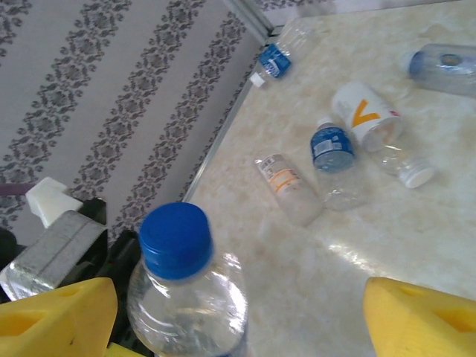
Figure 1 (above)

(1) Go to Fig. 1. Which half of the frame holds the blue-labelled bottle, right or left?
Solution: Right.
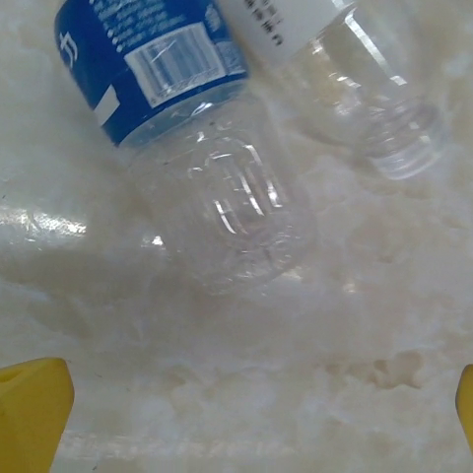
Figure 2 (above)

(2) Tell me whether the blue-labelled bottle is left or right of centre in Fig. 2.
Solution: Left.
